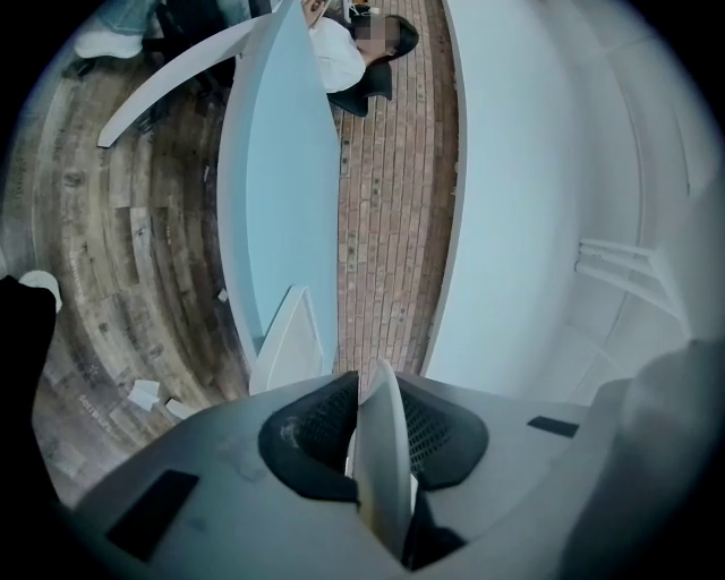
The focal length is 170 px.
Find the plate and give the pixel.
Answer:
(382,453)

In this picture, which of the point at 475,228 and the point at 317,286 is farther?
the point at 475,228

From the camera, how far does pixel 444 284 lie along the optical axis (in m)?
1.000

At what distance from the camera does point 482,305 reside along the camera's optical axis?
98.7 cm

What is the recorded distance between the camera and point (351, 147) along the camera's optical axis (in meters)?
0.779

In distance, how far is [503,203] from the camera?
2.515 feet

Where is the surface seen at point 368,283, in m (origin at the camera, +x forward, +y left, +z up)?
(1.052, -0.024, 0.028)

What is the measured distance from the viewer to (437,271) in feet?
3.413

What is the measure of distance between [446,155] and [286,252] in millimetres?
1070

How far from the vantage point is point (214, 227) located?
2.589 ft

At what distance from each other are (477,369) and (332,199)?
5.265 feet

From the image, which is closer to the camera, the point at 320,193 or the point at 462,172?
the point at 320,193

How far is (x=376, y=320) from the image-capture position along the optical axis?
3.750 feet

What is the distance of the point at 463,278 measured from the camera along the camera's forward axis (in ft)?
3.020

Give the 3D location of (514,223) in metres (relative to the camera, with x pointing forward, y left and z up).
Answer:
(0.805, -0.911, 0.393)

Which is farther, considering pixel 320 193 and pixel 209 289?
pixel 209 289

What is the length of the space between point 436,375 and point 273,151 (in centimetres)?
149.8

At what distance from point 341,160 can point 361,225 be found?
0.387 meters
